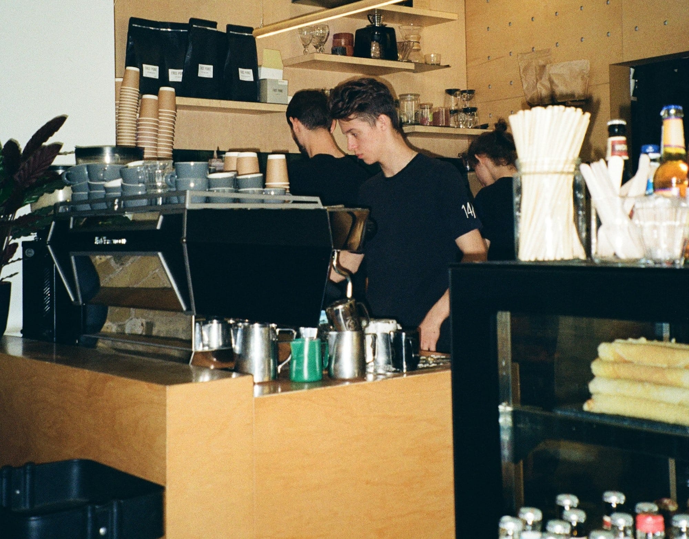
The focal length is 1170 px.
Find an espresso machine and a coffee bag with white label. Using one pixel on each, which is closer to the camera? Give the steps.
Espresso machine: pixel (202, 263), depth ≈ 289.6 cm
Coffee bag with white label: pixel (204, 60), depth ≈ 467.1 cm
Depths: 289.6 < 467.1
Closer to the camera: espresso machine
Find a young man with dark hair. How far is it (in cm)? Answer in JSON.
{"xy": [405, 216], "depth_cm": 380.4}
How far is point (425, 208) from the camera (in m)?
3.769
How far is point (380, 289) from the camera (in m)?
3.868
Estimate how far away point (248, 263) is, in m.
2.959
